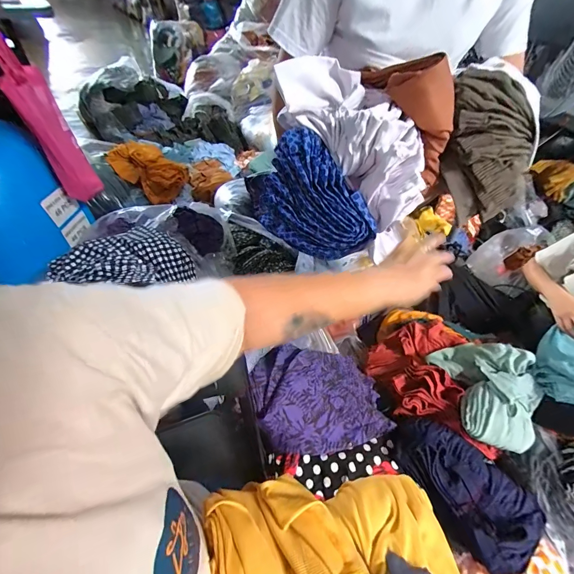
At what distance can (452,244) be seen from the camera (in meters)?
1.441

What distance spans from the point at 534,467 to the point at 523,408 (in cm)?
15.9

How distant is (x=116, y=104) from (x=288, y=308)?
2.646 metres

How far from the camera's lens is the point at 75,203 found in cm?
120.5

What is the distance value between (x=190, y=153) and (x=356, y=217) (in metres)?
1.716

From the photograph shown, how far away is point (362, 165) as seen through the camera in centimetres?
51.7

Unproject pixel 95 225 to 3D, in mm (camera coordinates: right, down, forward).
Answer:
(-712, -229, 1188)

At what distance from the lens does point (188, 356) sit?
247mm

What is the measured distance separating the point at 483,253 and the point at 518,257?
25.8cm

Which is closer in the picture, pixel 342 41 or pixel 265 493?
pixel 265 493

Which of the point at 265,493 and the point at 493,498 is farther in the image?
the point at 493,498

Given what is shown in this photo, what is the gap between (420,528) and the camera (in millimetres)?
388

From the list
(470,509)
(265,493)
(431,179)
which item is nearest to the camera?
(265,493)

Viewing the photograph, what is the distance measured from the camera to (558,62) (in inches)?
37.80

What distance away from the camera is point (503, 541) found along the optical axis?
0.659m

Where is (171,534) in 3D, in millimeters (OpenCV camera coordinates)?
(-79, 169, 218)

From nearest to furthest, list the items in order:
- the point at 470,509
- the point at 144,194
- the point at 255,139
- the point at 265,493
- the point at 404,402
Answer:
the point at 265,493 → the point at 470,509 → the point at 404,402 → the point at 144,194 → the point at 255,139

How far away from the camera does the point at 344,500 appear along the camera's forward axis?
423mm

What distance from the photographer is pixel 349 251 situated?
0.558 m

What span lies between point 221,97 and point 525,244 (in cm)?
229.3

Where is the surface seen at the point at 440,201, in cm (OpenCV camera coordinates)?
(81.1, -45.1, 168.9)

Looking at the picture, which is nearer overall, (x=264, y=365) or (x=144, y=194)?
(x=264, y=365)

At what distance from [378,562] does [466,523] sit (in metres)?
0.491
